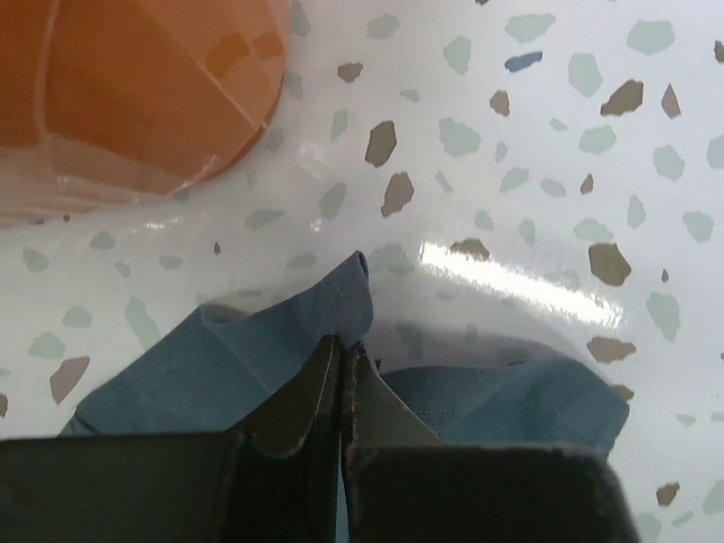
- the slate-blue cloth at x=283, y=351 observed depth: 0.194m
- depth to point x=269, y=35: 0.141m
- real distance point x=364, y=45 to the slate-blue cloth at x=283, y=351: 0.138m
